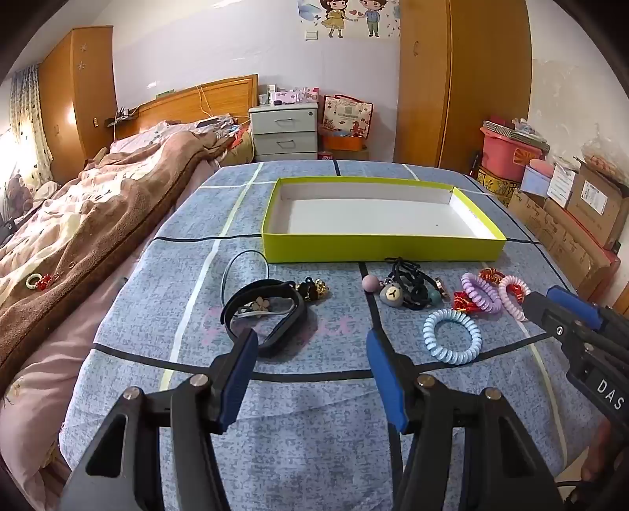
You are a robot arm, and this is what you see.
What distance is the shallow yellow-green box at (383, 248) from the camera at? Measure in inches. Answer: 8.7
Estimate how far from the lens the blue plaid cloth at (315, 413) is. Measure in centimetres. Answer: 12.9
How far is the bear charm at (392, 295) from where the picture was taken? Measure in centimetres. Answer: 18.7
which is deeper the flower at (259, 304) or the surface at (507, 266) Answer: surface at (507, 266)
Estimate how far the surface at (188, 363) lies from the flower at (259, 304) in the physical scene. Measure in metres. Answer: 0.074
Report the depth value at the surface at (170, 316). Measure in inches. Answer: 7.2
